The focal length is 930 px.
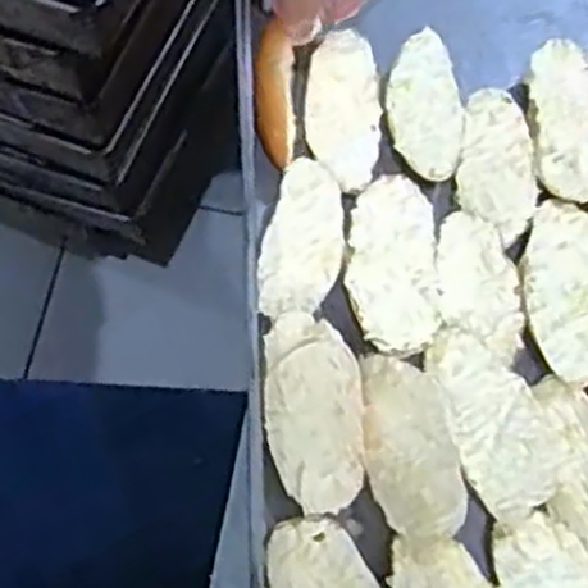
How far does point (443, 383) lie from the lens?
0.41 m

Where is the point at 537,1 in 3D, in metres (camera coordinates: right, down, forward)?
(0.129, -0.155, 0.498)

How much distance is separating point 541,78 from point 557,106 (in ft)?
0.05

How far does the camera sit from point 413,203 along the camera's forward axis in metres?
0.43

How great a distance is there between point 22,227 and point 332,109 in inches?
28.04

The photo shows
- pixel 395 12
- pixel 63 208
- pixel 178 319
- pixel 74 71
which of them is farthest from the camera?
pixel 178 319

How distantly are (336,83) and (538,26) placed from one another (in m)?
0.12

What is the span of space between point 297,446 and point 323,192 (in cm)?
11.8

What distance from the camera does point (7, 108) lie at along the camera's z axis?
2.310ft

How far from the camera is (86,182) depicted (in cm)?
77.5

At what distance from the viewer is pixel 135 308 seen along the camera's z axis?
108.5 centimetres

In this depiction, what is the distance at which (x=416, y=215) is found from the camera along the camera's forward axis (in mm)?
434

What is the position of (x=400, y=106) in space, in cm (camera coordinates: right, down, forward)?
(5.1, -9.0, 44.8)

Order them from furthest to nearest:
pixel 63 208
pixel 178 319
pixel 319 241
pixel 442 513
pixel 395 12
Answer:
1. pixel 178 319
2. pixel 63 208
3. pixel 395 12
4. pixel 319 241
5. pixel 442 513

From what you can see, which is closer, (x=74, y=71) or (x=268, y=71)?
(x=268, y=71)

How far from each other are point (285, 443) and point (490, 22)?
0.835 ft

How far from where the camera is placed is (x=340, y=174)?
436mm

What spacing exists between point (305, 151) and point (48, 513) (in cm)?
22.3

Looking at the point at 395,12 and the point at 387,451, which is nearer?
the point at 387,451

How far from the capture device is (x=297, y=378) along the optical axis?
1.307 ft

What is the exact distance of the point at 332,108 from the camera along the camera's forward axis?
445 millimetres

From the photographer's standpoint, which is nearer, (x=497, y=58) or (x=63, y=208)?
(x=497, y=58)

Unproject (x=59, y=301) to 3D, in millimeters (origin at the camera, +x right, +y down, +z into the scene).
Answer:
(-274, 9, 1082)
